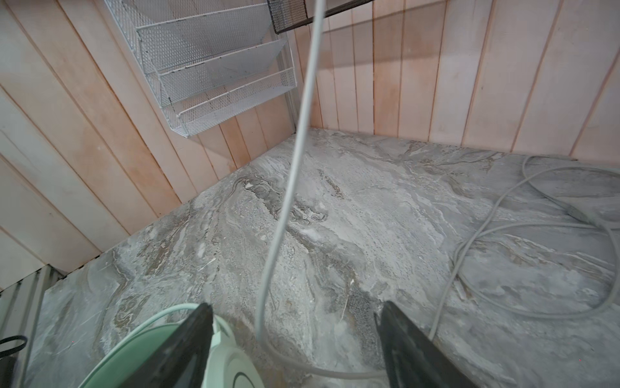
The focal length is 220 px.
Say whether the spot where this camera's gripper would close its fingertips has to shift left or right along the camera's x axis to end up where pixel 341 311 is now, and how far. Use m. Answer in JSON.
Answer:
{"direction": "right", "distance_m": 0.053}

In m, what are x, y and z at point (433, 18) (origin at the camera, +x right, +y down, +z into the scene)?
(0.257, -0.296, 0.400)

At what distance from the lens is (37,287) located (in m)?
0.407

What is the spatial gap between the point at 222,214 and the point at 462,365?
1.317 feet

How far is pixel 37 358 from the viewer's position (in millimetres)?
289

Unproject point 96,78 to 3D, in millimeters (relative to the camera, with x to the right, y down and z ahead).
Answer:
(-402, -211, 440)

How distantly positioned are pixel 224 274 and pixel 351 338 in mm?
192

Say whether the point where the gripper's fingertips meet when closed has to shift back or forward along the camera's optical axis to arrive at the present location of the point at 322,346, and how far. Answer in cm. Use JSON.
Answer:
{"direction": "forward", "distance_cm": 12.4}

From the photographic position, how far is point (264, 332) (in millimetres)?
239

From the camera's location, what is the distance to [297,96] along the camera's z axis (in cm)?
73.2

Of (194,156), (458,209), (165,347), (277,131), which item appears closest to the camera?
(165,347)

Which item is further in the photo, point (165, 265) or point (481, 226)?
point (165, 265)

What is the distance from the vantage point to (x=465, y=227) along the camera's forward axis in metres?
0.283

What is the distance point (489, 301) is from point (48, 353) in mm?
535

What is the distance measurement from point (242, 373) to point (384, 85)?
0.567 meters

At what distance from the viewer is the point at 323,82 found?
64.1 centimetres

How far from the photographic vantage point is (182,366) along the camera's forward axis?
0.219 feet

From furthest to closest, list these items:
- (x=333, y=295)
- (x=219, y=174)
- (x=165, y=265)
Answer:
(x=219, y=174)
(x=165, y=265)
(x=333, y=295)

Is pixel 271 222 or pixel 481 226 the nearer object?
pixel 481 226

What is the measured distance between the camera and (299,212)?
38.9cm

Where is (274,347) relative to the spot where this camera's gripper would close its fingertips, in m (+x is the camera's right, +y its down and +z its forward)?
(-0.020, 0.106, 0.135)

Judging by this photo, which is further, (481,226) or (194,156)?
(194,156)

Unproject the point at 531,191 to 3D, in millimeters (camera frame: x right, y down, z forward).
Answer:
(328, 3, 300)

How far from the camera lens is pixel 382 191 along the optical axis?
376 mm

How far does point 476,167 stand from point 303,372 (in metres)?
0.392

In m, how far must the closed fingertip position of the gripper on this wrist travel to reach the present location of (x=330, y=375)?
0.150

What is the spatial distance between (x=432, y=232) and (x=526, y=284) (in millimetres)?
93
